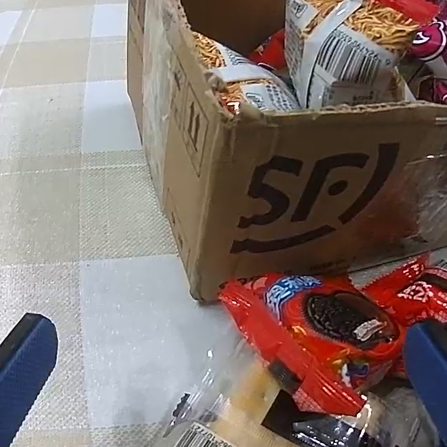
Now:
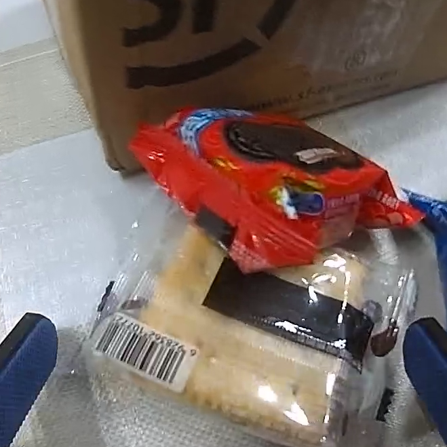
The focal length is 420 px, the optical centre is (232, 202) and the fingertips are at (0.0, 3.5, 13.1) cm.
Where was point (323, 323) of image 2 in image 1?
[346, 446]
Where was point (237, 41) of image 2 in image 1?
[320, 226]
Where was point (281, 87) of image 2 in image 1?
[342, 252]
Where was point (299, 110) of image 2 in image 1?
[351, 266]
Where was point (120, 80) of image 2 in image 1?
[226, 247]
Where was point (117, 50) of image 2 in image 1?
[231, 229]
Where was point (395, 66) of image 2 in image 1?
[432, 236]
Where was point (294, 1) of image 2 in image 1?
[370, 200]
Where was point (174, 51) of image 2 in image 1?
[272, 232]
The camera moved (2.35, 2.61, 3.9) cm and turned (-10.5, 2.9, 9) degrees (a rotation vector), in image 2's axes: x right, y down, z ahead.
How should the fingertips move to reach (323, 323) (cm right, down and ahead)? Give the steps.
Same point in image 1: (346, 446)
Lens distortion: too large to triangulate
Depth ~ 11.0 cm
Right of the camera ~ 2.5 cm
Down from the camera ~ 3.3 cm
Offset = (right, down, depth) - fingertips = (2.5, 3.3, 11.0) - (0.0, 3.5, 13.1) = (2.5, -0.2, -2.1) cm
If I closed now, would that point be between the fingertips? maybe
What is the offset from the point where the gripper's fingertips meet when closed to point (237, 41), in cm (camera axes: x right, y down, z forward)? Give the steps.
Same point in image 1: (320, 226)
Lens distortion: too large to triangulate
Depth ~ 12.7 cm
Right of the camera ~ 0.2 cm
Down from the camera ~ -5.2 cm
Offset = (right, down, depth) - fingertips = (0.2, -5.2, 12.7) - (0.0, 3.5, 13.1) = (0.2, -8.7, -0.4) cm
If I closed now, would that point be between the fingertips? no
